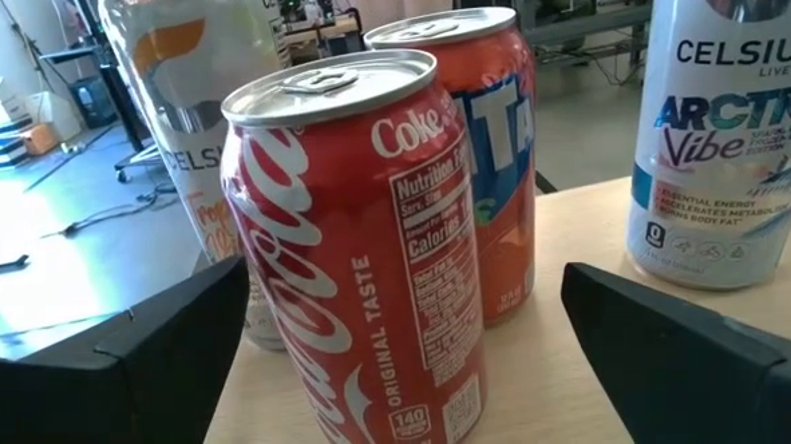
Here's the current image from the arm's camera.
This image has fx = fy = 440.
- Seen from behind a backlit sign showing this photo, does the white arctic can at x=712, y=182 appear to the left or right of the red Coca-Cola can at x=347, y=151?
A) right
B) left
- B) left
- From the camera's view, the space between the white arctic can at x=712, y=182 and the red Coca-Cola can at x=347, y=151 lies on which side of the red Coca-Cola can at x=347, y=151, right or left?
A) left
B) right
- B) right
